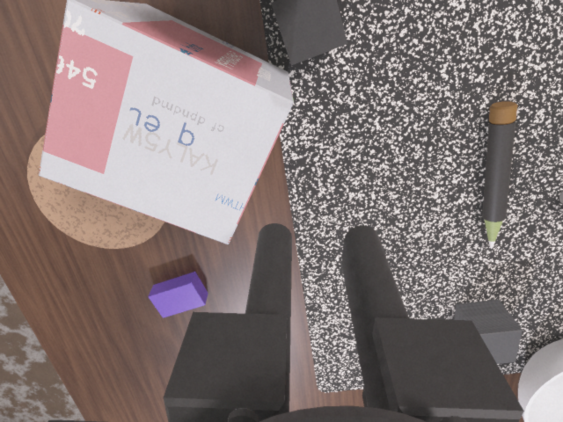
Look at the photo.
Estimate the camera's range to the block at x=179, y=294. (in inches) about 11.1 in
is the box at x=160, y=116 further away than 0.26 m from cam nope
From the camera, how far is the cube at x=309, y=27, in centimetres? about 18.3 cm
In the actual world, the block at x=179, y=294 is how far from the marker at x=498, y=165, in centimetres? about 23.8 cm
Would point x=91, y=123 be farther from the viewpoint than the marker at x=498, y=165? nope
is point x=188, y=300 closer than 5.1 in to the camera nope
